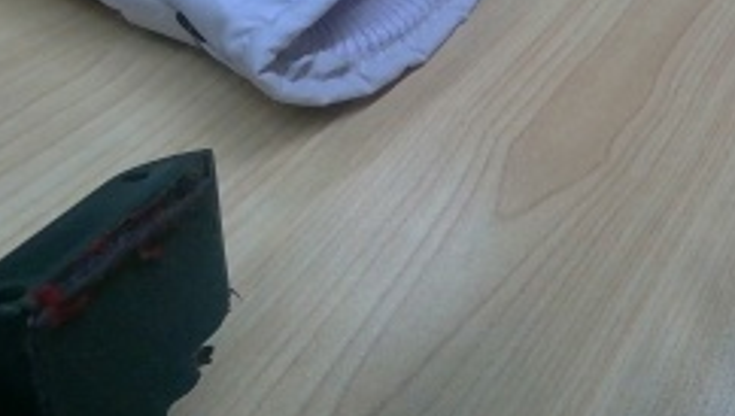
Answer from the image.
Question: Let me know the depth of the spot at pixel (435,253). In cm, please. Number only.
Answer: 14.7

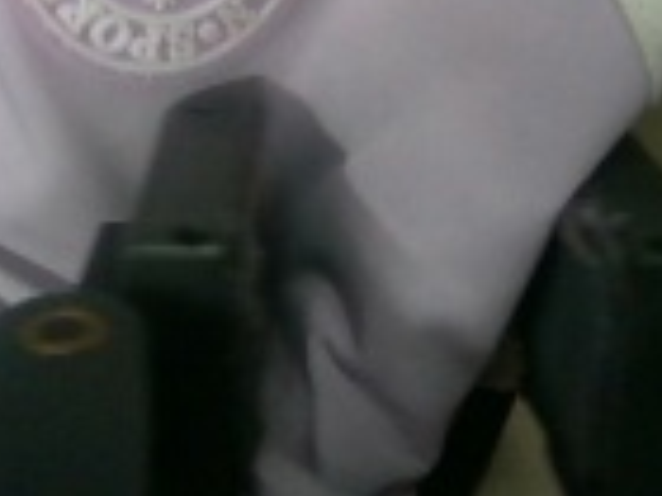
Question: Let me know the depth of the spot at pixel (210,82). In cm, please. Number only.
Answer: 8.8

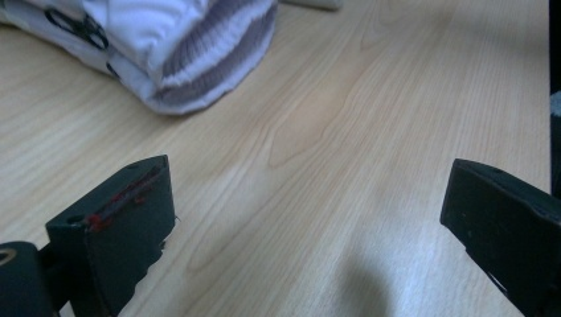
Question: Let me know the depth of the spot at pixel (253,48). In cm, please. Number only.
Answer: 18.6

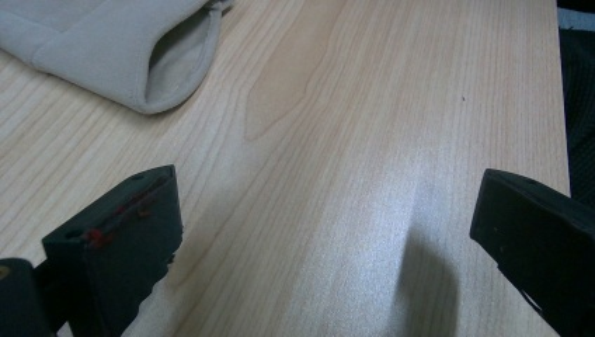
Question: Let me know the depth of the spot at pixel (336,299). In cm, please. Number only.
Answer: 9.5

